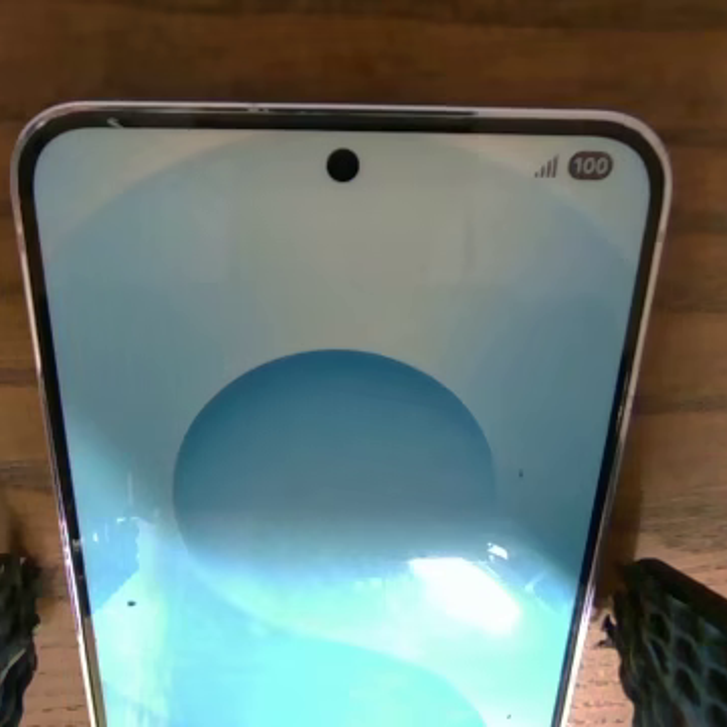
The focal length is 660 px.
The phone seen at (342, 281) lies roughly 1.9 inches from the fingertips.
